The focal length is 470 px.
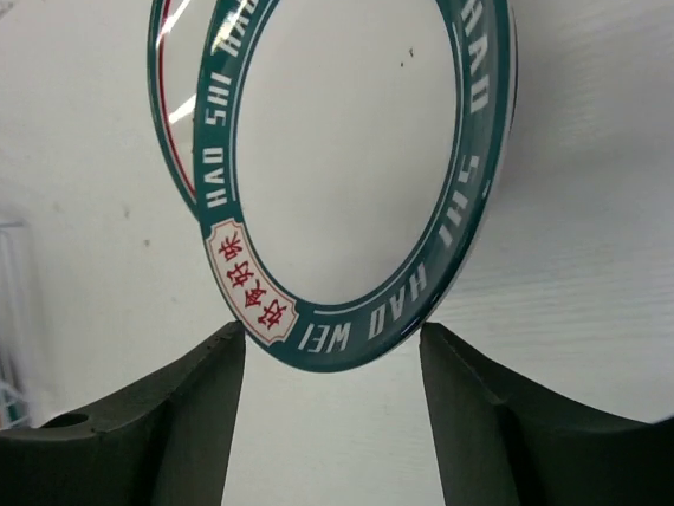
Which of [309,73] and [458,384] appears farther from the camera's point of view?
[309,73]

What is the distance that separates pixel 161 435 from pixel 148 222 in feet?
0.92

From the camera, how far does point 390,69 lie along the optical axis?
0.663 feet

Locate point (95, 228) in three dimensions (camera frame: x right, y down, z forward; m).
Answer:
(-0.192, -0.019, 0.366)

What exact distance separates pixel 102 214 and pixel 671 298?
0.36 metres

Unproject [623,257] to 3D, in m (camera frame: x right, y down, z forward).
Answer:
(0.120, 0.002, 0.193)

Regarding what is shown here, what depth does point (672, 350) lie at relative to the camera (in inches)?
7.64

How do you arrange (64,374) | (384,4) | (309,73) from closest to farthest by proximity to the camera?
1. (384,4)
2. (309,73)
3. (64,374)

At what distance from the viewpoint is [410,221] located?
0.22 meters

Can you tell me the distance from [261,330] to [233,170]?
90 mm

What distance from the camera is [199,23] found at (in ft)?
0.79

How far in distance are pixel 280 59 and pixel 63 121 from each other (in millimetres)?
215

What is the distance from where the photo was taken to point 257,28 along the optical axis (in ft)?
0.75

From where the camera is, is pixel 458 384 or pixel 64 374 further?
pixel 64 374

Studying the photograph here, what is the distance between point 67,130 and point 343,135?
0.798 feet

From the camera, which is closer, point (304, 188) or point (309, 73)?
point (309, 73)

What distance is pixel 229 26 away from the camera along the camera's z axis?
23.5cm

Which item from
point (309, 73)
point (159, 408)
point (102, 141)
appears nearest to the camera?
point (159, 408)

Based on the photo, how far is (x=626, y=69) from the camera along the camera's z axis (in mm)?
175

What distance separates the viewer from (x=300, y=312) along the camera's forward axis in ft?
0.73

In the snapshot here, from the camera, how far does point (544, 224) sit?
0.20 m

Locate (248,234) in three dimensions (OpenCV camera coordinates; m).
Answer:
(-0.048, -0.010, 0.253)

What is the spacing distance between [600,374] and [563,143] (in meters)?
0.11
